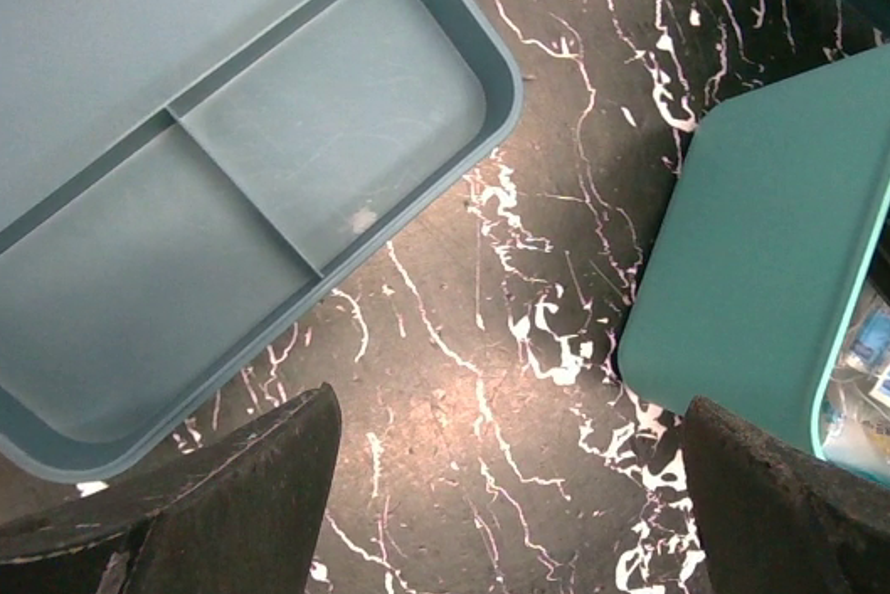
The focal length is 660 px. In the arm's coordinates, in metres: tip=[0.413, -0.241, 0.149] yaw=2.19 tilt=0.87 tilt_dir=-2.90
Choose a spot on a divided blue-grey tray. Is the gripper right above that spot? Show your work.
Divided blue-grey tray: pixel (233, 100)
Spot straight below the gripper: (384, 347)
Offset right in the image ≈ -0.055 m
Offset up in the image ≈ 0.092 m
Image right, in the arm's axes = (cos(yaw), sin(yaw)) = (cos(2.19), sin(2.19)) = (-0.580, 0.814)
Image up, in the arm's axes = (-sin(yaw), cos(yaw)) = (-0.814, -0.580)
Move = offset right × image right + offset up × image up = -0.055 × (-0.580, 0.814) + 0.092 × (-0.814, -0.580) = (-0.043, -0.098) m
Target = tip + move = (0.413, -0.241) + (-0.043, -0.098) = (0.370, -0.339) m
Length of the move = √((-0.043)² + (-0.098)²) = 0.107 m
Lined up (within 0.02 m)? 0.107 ≥ 0.02, so no
